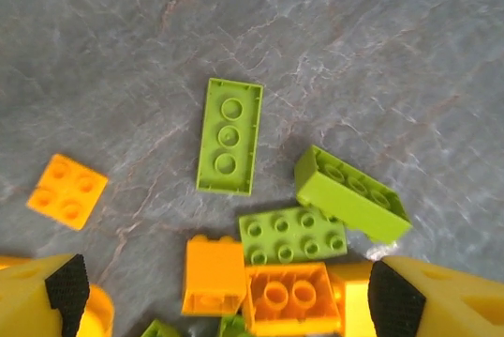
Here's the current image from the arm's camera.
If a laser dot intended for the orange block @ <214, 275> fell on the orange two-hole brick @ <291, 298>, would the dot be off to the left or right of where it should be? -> Right
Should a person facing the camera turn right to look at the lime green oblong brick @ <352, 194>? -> No
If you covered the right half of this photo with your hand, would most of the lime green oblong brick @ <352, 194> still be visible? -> No
